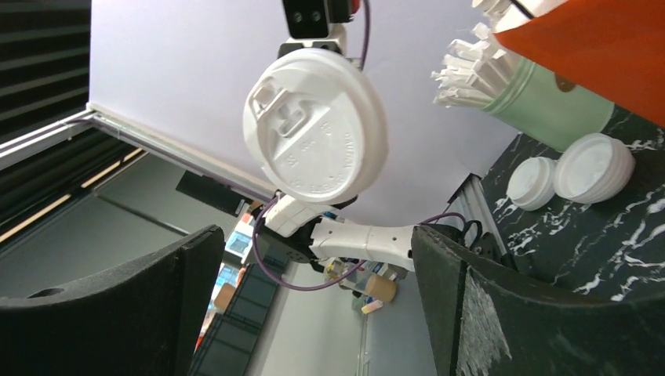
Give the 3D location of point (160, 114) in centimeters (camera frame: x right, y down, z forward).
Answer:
(-43.3, -19.3, 84.8)

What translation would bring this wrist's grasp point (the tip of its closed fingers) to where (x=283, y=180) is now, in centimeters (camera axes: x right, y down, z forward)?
(-2.2, -2.4, 5.5)

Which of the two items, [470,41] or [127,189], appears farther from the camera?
[127,189]

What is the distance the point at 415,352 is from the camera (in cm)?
70.4

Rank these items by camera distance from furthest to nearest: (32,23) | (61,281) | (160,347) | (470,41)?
(61,281), (32,23), (470,41), (160,347)

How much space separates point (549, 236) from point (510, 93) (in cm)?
21.5

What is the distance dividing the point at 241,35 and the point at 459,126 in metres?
0.510

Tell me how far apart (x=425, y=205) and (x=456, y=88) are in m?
0.388

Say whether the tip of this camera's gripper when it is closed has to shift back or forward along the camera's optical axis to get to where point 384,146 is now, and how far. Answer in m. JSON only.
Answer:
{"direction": "forward", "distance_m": 0.032}

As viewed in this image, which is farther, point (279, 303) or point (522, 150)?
point (279, 303)

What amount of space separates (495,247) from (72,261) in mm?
3188

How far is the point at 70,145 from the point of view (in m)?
2.926

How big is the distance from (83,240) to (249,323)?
1.648m

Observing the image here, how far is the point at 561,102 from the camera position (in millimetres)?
478

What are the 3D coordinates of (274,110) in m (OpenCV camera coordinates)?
(-0.033, -0.045, 0.190)

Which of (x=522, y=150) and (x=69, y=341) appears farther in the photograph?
(x=522, y=150)

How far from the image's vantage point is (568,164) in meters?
0.465

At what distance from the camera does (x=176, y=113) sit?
0.839 meters

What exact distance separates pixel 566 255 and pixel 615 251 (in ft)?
0.214

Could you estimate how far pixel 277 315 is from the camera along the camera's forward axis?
8.489 feet

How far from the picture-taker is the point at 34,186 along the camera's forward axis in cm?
267.2

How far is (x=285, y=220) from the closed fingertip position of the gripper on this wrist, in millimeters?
436

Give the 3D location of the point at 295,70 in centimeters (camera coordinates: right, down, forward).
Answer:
(-1.9, -6.1, 17.2)

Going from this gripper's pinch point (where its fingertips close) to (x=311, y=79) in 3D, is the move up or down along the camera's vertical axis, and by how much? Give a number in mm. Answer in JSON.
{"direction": "up", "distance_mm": 74}

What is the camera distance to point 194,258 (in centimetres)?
11.8

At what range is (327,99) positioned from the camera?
175 millimetres

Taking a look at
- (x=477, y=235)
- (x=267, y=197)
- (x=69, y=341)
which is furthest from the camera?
(x=267, y=197)
